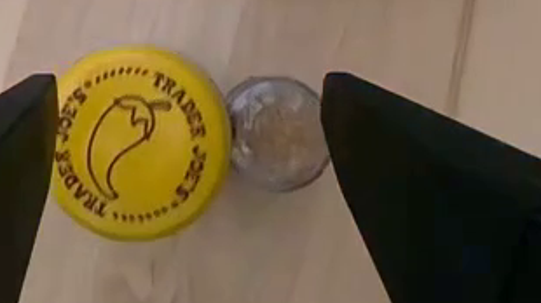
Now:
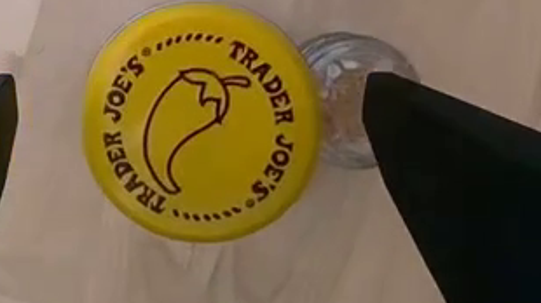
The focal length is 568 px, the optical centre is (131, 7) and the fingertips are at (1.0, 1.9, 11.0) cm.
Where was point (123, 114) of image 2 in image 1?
[70, 135]
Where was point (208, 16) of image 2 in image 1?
[137, 54]
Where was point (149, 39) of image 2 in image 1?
[89, 73]
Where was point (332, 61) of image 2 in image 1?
[254, 98]
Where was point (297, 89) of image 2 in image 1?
[207, 109]
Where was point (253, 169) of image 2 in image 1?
[176, 176]
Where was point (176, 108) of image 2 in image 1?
[113, 128]
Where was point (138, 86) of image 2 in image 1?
[82, 112]
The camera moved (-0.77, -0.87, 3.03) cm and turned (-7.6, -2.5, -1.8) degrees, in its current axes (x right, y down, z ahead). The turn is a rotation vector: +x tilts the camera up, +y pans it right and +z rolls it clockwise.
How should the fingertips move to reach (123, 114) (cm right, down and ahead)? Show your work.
Same point in image 1: (70, 135)
Lens distortion: small
Without the rotation = (70, 135) rotated by (7.6, 2.5, 1.8) degrees = (93, 56)
Disparity in y = 56 - 114 = -58 px
Pixels from centre = 56 - 7 = 49 px
Depth = (focal length · move down - pixels from centre · move ahead) / disparity = (568 · (-0.87) - 49 · 3.03) / (-58) = (-494.16 - 148.47) / (-58) = -642.63 / (-58) = 11.1 cm
Right of the camera = (x - centre x) · depth / focal length = (123 - 131) · 11.1 / 568 = -0.2 cm
Down from the camera = (y - centre y) · depth / focal length = (114 - 7) · 11.1 / 568 = 2.1 cm
Offset = (right, down, depth) - fingertips = (-0.2, 2.1, 11.1) - (1.0, 1.9, 11.0) = (-1.2, 0.2, 0.1) cm
Between the fingers? yes
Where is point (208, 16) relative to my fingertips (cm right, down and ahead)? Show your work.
Same point in image 1: (137, 54)
Lens distortion: small
Without the rotation = (137, 54) rotated by (7.6, 2.5, 1.8) degrees = (162, -21)
Disparity in x = 162 - 208 = -46 px
Pixels from centre = 162 - 131 = 31 px
Depth = (focal length · move right - pixels from centre · move ahead) / disparity = (568 · (-0.77) - 31 · 3.03) / (-46) = (-437.36 - 93.93) / (-46) = -531.29 / (-46) = 11.5 cm
Right of the camera = (x - centre x) · depth / focal length = (208 - 131) · 11.5 / 568 = 1.6 cm
Down from the camera = (y - centre y) · depth / focal length = (16 - 7) · 11.5 / 568 = 0.2 cm
Offset = (right, down, depth) - fingertips = (1.6, 0.2, 11.5) - (1.0, 1.9, 11.0) = (0.6, -1.7, 0.5) cm
Between the fingers? maybe
